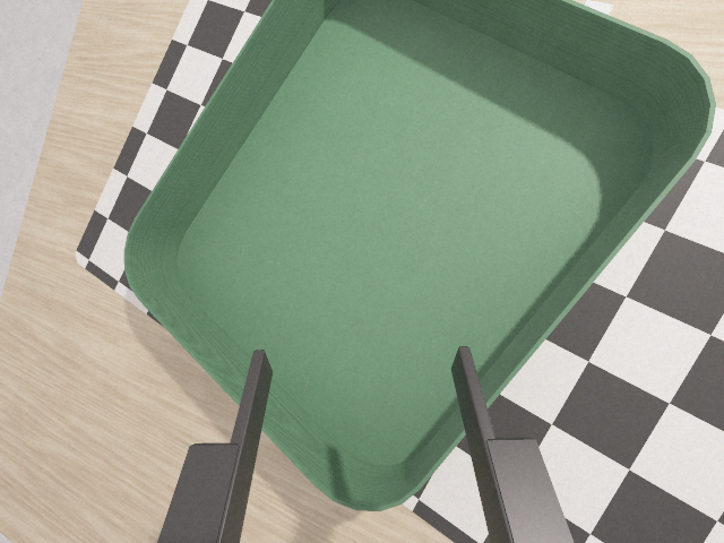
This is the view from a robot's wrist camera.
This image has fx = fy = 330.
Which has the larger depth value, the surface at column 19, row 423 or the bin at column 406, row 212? The surface at column 19, row 423.
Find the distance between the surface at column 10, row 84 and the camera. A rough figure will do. 1.59 meters.
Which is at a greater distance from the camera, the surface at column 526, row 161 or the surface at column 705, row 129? The surface at column 526, row 161.
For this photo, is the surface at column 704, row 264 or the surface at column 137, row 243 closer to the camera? The surface at column 704, row 264.
